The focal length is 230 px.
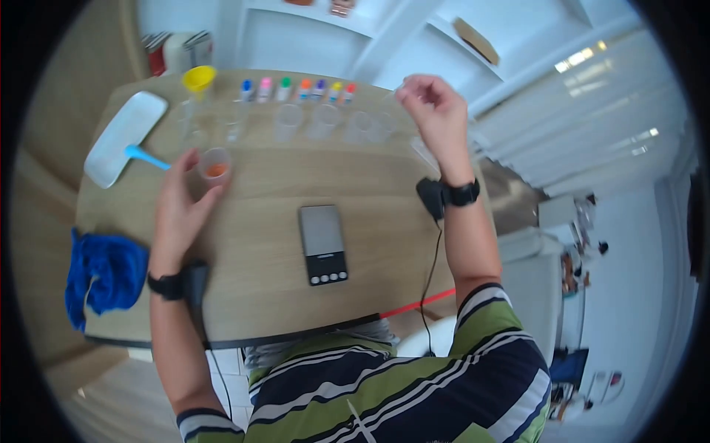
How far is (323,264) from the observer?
0.39 m

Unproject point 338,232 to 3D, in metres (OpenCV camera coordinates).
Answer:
(-0.033, 0.015, 0.410)

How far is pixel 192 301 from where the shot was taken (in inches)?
10.04

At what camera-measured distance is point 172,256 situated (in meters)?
0.22

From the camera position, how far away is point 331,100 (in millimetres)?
458

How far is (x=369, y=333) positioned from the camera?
0.48 m

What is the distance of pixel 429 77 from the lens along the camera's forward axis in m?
0.25

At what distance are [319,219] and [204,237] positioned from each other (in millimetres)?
201

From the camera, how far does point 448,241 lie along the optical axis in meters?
0.37

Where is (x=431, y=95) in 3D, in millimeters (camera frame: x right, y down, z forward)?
(112, -195, 291)

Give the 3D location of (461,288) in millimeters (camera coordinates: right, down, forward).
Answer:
(197, 122, 388)

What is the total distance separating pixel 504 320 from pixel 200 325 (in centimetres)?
46.2

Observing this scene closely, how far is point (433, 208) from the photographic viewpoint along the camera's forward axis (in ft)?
1.10

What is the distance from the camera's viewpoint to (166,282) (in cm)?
21.5
